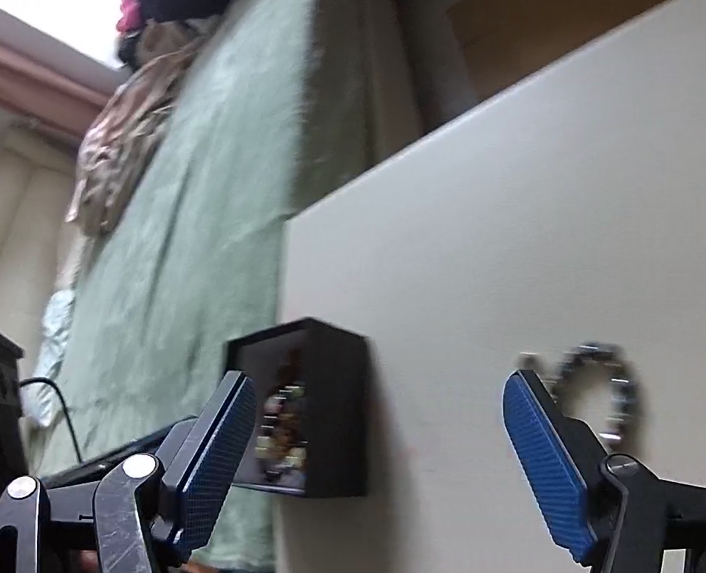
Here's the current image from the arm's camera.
Distance of the spot at (1, 214) from the lens? approximately 176 cm
Depth order question: does the spot at (477, 526) come after the spot at (630, 377) going away from the camera? Yes or no? yes
In this photo, does the spot at (45, 25) lie less than 66 cm from the point the shot was taken from? Yes or no? no
the depth at the spot at (44, 340)? approximately 152 cm
How far back from the lens is the spot at (297, 107)? approximately 57 cm
At what distance from the camera does the spot at (83, 283) appear? approximately 149 cm
Report the point-to-point distance between the spot at (1, 214) and the spot at (45, 25). approximately 100 cm
How far is the spot at (297, 107) away from the spot at (630, 377)? approximately 54 cm
